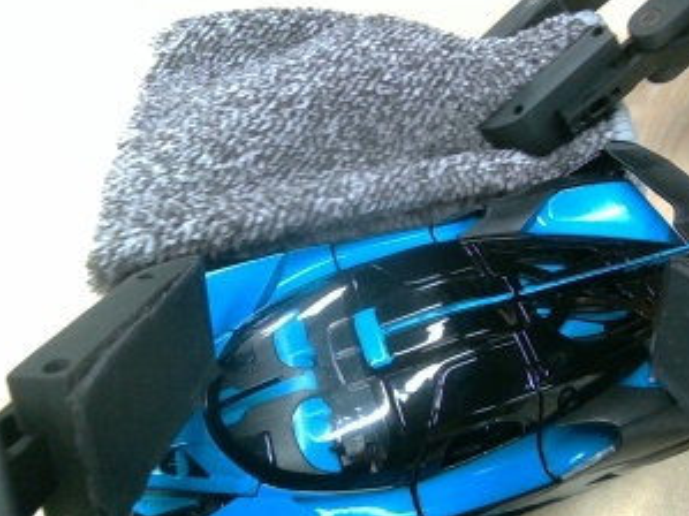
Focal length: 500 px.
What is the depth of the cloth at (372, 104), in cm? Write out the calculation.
Physical size ~ 11.4 cm
Edges: (111, 163), (545, 66)
Size in pixels = sqrt((545 - 111)**2 + (163 - 66)**2) = 445 px
Distance = focal length * physical size / size in pixels = 500 * 11.4 / 445 = 12.8 cm
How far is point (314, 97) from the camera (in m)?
0.122
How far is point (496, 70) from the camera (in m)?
0.132
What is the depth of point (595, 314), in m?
0.100
